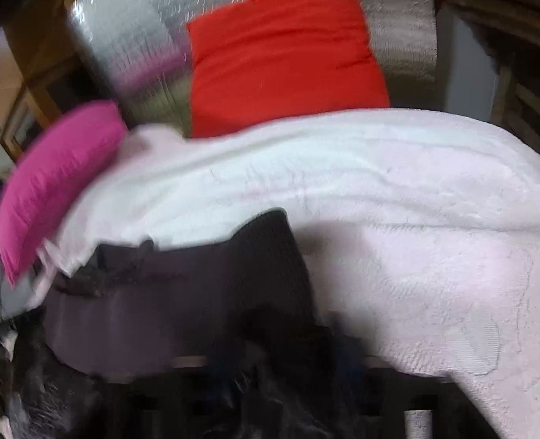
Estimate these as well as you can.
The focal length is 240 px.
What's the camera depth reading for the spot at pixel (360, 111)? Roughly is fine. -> 32 cm.
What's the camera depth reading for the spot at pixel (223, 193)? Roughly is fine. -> 26 cm.
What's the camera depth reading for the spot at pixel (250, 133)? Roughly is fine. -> 33 cm.
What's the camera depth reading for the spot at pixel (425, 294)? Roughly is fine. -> 13 cm.
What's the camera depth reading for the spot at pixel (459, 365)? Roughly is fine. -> 9 cm.
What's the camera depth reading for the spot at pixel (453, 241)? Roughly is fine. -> 15 cm.
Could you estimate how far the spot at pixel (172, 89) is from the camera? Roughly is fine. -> 59 cm.
